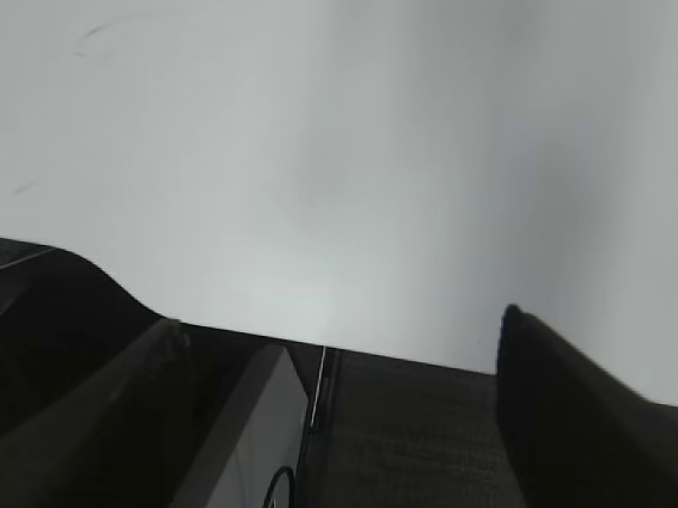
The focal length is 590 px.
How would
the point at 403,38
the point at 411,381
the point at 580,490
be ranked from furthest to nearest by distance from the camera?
the point at 411,381 > the point at 403,38 > the point at 580,490

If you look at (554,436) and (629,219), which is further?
(629,219)

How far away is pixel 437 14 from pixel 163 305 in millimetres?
176

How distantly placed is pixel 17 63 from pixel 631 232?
0.28 m

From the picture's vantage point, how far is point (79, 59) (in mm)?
256

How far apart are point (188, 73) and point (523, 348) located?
20.3 centimetres

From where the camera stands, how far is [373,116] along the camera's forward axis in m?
0.25

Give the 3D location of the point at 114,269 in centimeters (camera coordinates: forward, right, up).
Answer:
(26.9, -10.2, -0.7)

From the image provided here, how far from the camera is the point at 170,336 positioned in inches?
4.29

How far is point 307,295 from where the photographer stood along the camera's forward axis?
0.27 metres

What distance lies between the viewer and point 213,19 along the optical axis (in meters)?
0.25

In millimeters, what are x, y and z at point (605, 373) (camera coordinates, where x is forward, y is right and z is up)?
(95, 43, -19)

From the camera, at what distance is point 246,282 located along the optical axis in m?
0.27

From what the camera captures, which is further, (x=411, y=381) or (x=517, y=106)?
(x=411, y=381)

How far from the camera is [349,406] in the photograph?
915mm

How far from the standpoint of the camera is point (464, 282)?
0.26m

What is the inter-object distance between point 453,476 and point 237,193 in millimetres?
794

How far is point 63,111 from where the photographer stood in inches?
10.24

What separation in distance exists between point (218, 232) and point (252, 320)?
4.3 centimetres

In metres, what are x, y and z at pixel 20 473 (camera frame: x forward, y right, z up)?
(0.070, -0.037, -0.026)

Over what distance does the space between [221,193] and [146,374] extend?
0.564ft

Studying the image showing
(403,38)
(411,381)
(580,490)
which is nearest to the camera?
(580,490)

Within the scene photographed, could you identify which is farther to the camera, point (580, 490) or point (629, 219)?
point (629, 219)
